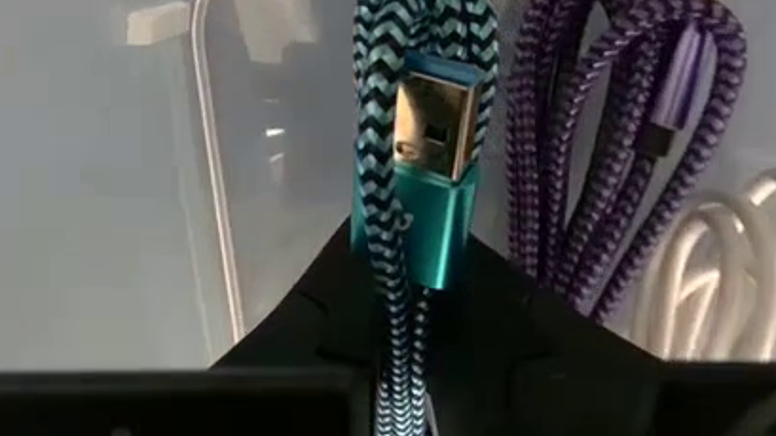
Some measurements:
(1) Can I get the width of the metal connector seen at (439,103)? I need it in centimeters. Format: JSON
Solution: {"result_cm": 1.0}
